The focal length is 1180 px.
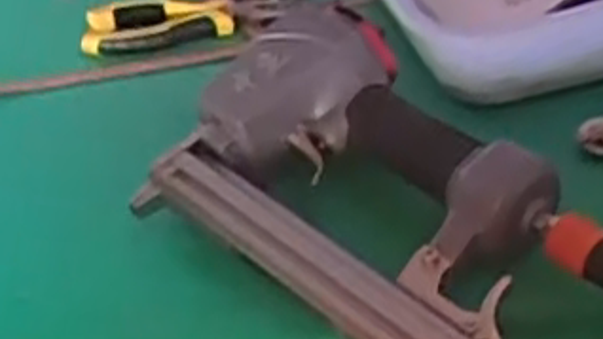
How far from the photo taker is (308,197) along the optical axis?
0.582 m

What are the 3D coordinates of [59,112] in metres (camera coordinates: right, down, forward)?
(-0.141, -0.033, 0.700)

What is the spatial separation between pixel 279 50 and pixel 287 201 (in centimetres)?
8.0

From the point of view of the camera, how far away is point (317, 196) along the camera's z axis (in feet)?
1.911

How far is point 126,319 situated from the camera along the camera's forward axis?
22.54 inches

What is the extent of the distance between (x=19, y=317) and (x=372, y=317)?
0.608 ft

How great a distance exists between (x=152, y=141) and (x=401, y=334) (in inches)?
9.29

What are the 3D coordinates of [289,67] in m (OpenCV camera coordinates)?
(-0.006, -0.052, 0.601)

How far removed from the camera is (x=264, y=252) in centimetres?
55.1

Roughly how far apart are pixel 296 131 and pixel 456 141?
0.081 meters

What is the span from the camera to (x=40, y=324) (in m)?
0.578

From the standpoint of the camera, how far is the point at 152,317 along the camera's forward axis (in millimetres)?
571

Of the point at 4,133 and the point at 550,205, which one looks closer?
the point at 550,205

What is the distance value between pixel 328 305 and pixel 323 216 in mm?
57

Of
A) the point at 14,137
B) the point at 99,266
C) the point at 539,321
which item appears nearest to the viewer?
the point at 539,321

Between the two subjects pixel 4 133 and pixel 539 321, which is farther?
pixel 4 133

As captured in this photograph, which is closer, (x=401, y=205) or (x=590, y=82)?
(x=401, y=205)

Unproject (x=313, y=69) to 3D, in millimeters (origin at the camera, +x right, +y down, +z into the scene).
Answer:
(6, -51, 601)

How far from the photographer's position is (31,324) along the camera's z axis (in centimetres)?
57.9

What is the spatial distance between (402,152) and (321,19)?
83 mm

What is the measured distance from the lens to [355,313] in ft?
1.682

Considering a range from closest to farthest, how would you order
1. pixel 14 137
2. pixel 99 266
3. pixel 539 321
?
pixel 539 321
pixel 99 266
pixel 14 137

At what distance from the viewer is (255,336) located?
0.552 metres
